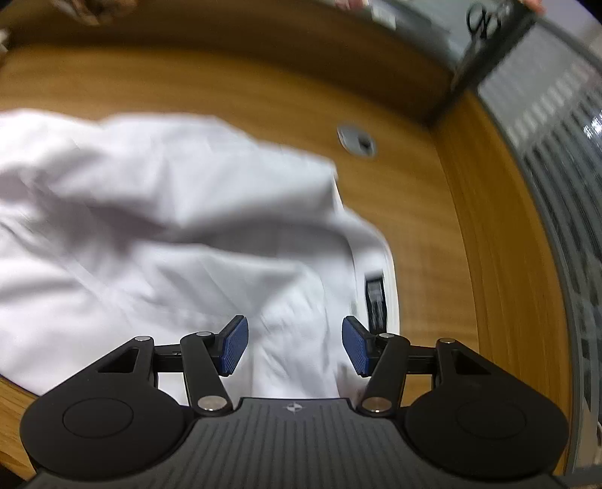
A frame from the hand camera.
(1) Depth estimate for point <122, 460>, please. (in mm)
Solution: Approx. 34 millimetres
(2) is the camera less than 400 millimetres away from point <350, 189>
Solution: Yes
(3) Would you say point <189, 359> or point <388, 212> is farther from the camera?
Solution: Point <388, 212>
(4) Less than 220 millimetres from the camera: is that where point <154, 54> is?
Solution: No
